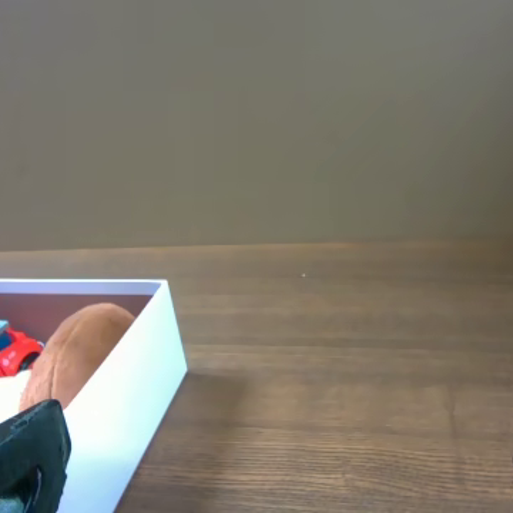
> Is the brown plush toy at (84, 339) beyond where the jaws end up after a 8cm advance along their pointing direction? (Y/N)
Y
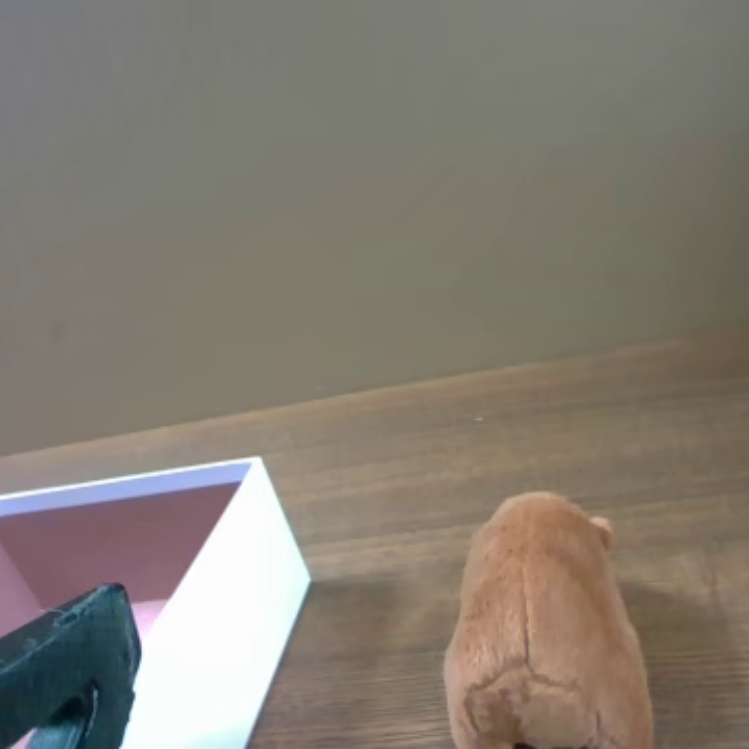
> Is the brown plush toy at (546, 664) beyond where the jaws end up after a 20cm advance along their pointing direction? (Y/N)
N
